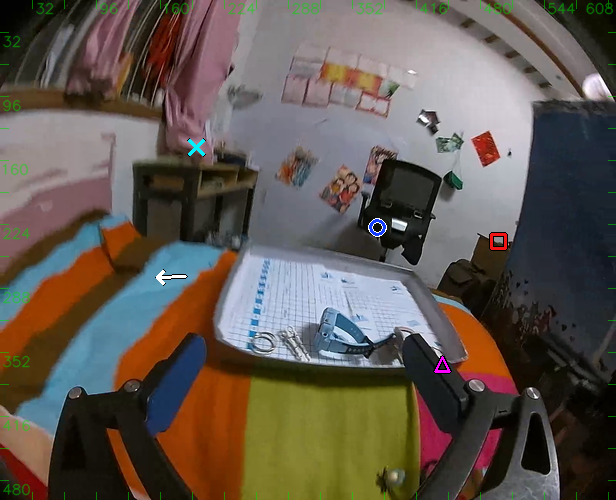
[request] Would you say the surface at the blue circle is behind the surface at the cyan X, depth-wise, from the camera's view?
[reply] yes
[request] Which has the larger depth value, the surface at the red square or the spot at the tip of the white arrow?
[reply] surface at the red square
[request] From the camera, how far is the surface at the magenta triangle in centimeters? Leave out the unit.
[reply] 7.6
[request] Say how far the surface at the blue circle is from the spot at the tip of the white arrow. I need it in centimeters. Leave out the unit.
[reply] 146.7
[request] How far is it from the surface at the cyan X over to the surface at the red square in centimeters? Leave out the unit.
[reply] 296.8
